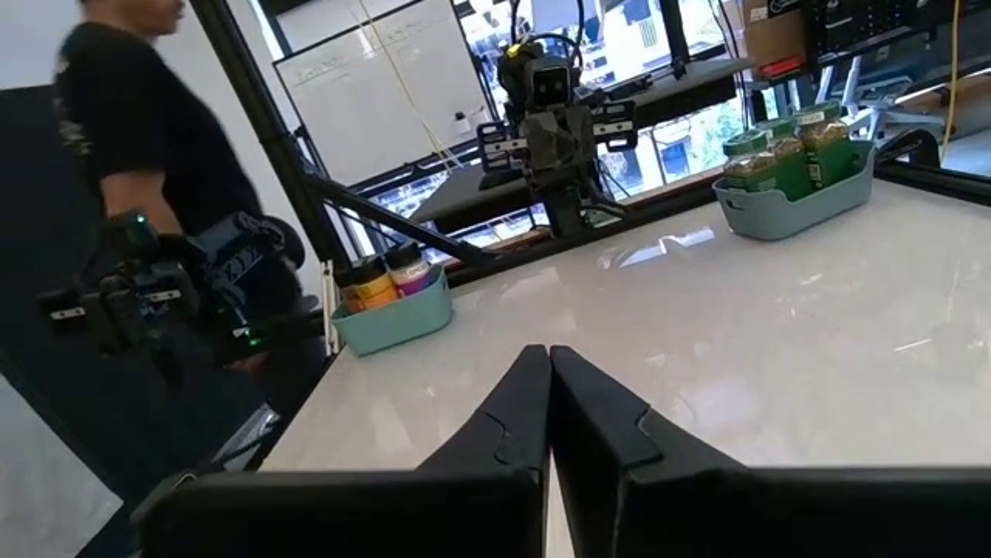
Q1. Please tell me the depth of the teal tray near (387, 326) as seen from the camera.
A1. I'd say 0.634 meters.

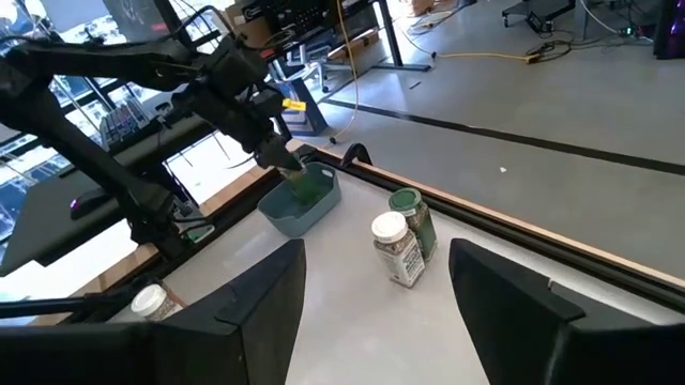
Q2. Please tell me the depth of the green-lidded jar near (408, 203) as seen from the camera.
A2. I'd say 0.466 meters.

